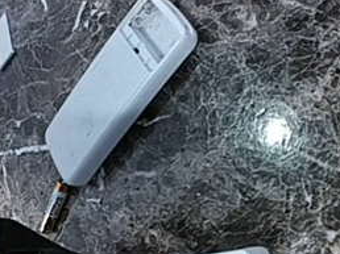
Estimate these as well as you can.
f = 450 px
- What's the depth of the spot at (104, 201) in this frame (centimeters)? Format: JSON
- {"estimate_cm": 29.5}
- distance from camera to the spot at (332, 100) (centimeters)? Format: JSON
- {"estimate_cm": 20.5}
- How far does the camera sit from the spot at (298, 196) (centimeters)? Format: JSON
- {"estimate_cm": 20.8}
- If I'm looking through this camera, how far away is the spot at (100, 111) (centimeters)? Format: JSON
- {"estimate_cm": 28.2}
